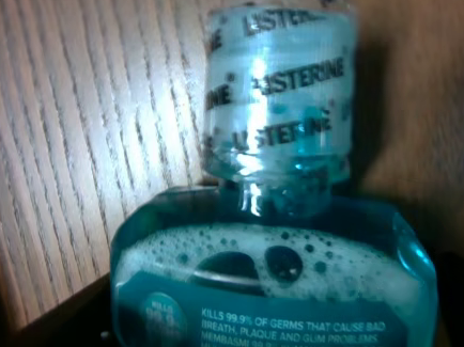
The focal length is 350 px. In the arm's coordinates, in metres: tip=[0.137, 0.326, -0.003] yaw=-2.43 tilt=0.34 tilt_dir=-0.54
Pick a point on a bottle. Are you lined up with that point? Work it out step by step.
Bottle: at (267, 268)
Going straight down, the gripper lands at: (281, 276)
Gap right in the image ≈ 0.002 m
Gap up in the image ≈ 0.019 m
Image right, in the arm's axes = (cos(yaw), sin(yaw)) = (cos(-2.43), sin(-2.43)) = (-0.757, -0.653)
Image up, in the arm's axes = (-sin(yaw), cos(yaw)) = (0.653, -0.757)
Move = gap right × image right + gap up × image up = 0.002 × (-0.757, -0.653) + 0.019 × (0.653, -0.757) = (0.011, -0.016) m
Target = tip + move = (0.137, 0.326) + (0.011, -0.016) = (0.148, 0.310) m
Distance to move = √(0.011² + (-0.016)²) = 0.019 m
Lined up (within 0.02 m)? 0.019 < 0.02, so yes
